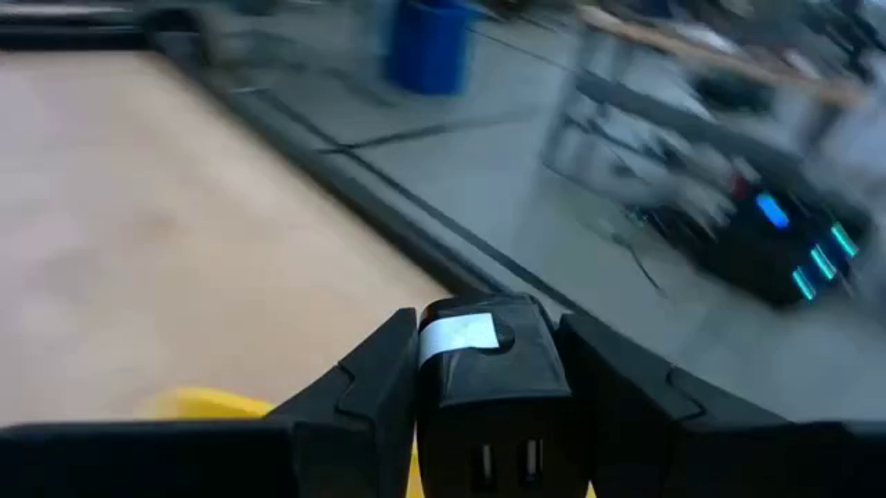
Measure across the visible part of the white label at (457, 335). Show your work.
Real span ≈ 1.5 cm
Edges: (420, 345), (493, 327)
Span in pixels = sqrt((493 - 420)^2 + (345 - 327)^2) = 75 px
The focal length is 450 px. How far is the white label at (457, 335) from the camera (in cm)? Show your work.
Distance = focal length * real span / span in pixels = 450 * 1.5 / 75 = 9.0 cm
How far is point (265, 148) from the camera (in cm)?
42.3
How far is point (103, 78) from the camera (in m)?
0.475
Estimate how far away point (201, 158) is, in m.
0.388
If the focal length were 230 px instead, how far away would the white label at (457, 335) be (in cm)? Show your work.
Distance = focal length * real span / span in pixels = 230 * 1.5 / 75 = 4.6 cm
